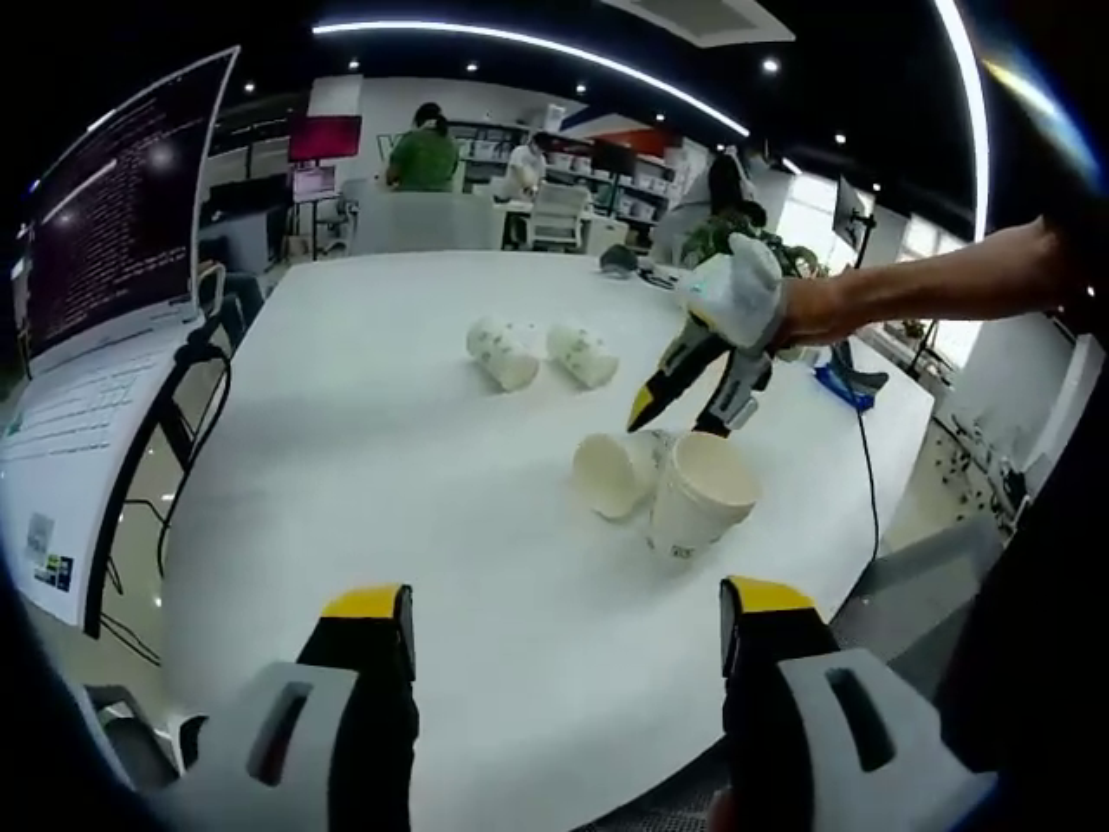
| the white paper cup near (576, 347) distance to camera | 475 mm |
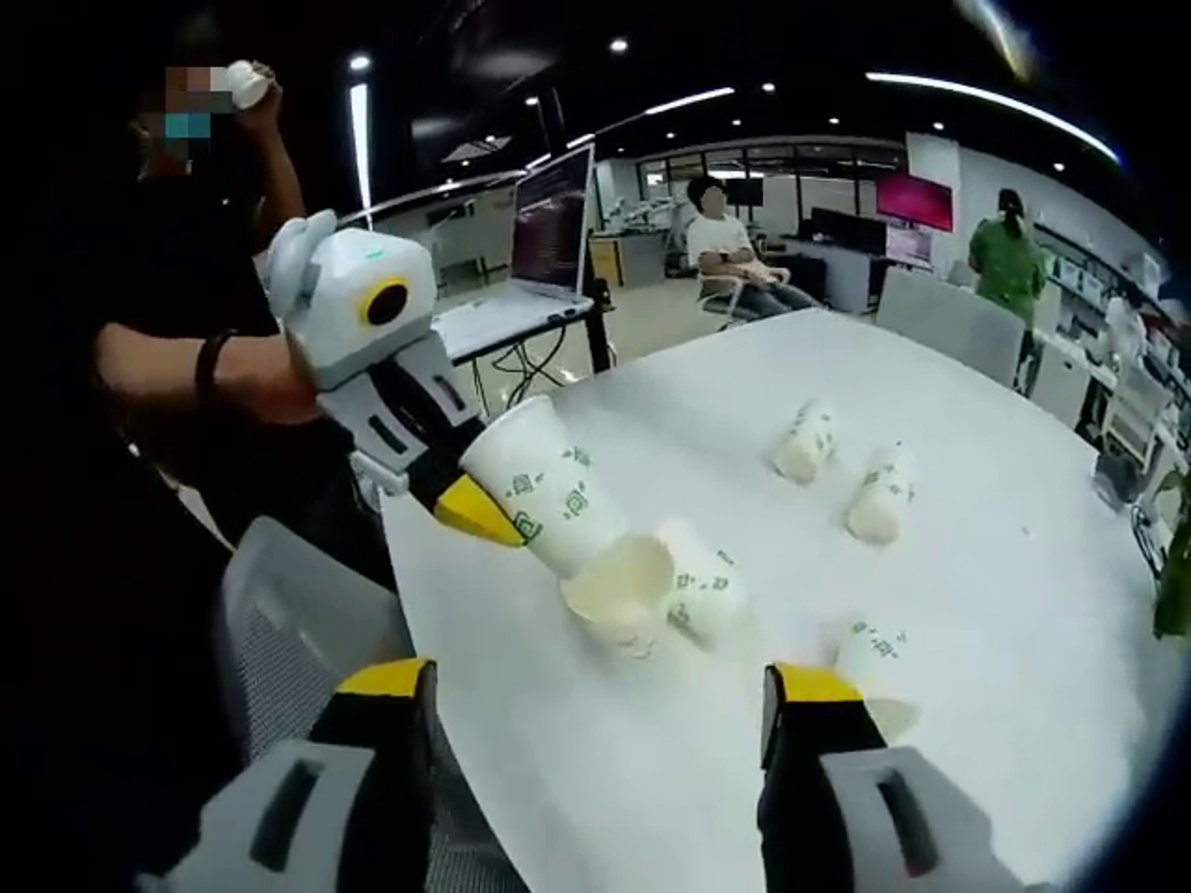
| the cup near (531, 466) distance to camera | 182 mm |
